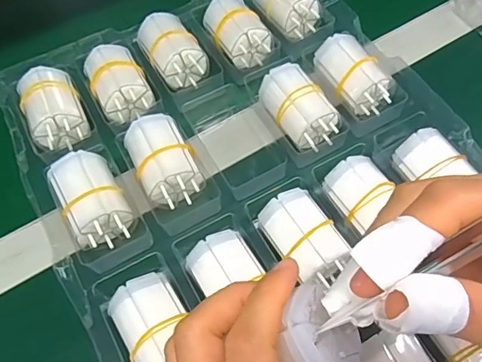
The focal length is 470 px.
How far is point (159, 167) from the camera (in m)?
0.32
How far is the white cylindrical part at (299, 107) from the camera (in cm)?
35.6
